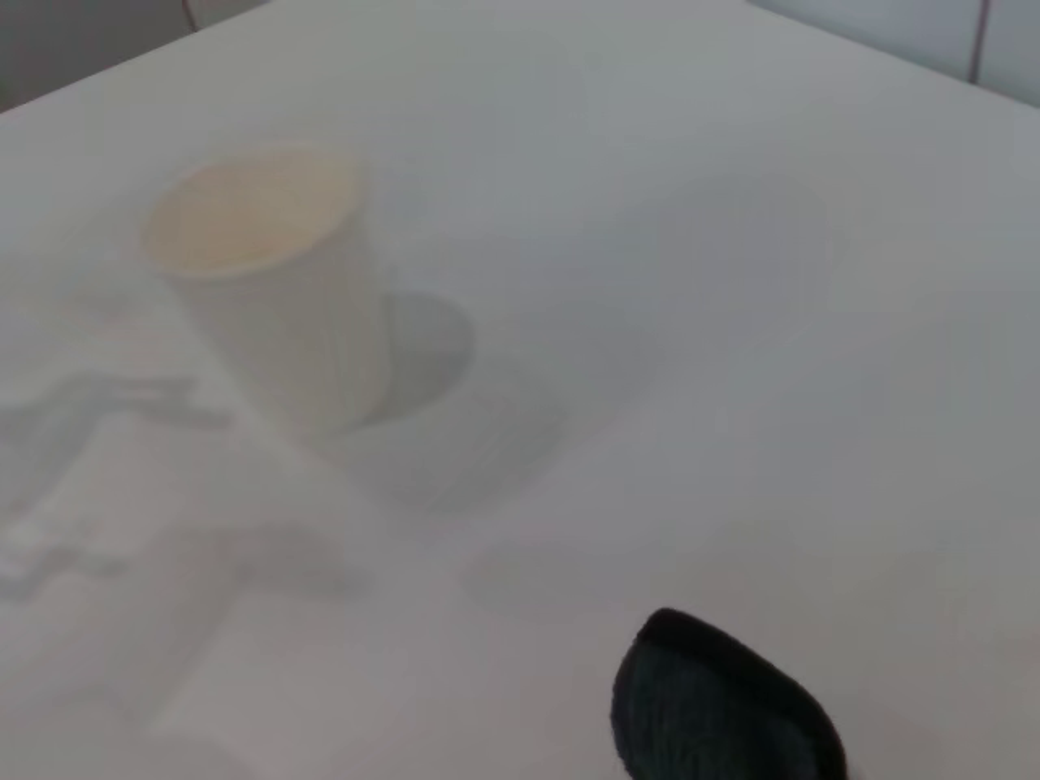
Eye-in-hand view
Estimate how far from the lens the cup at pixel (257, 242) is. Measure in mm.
Around 337 mm.
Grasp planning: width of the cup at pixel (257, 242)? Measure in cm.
Around 5.9 cm.
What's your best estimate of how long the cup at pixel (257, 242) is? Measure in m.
Around 0.096 m.
